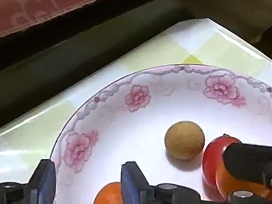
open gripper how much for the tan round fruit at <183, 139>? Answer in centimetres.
About 2.7 centimetres.
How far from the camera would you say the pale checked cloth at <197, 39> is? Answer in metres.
About 0.306 metres.
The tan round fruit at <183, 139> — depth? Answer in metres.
About 0.214 metres.
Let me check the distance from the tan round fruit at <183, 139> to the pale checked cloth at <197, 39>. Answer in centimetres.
About 12.6 centimetres.
